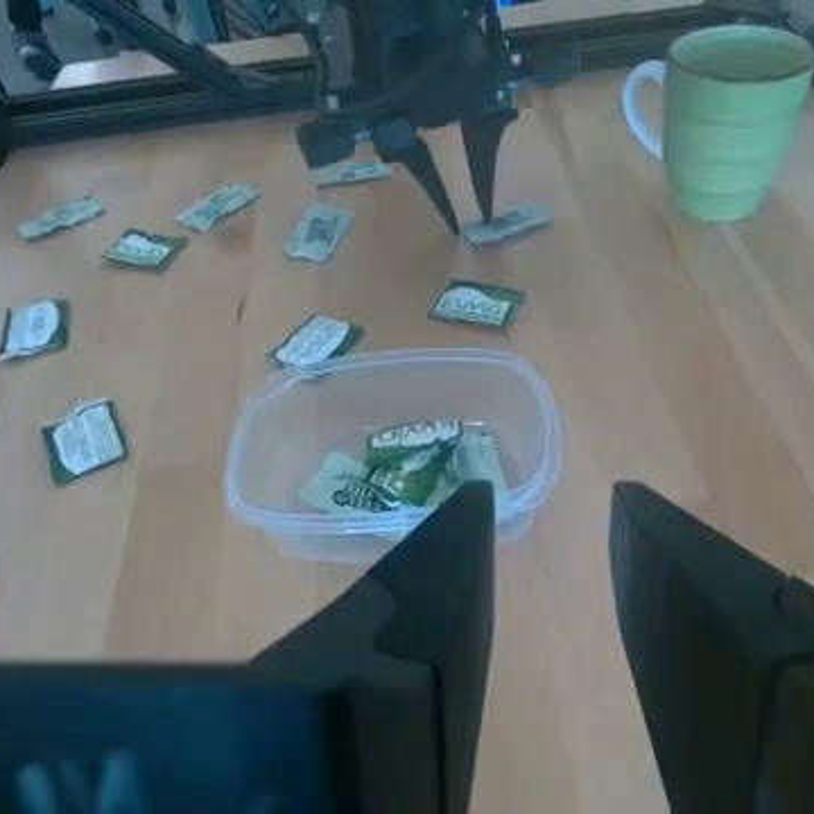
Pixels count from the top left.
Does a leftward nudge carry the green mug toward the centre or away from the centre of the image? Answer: Toward the centre.
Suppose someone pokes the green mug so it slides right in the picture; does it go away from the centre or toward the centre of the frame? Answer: Away from the centre.
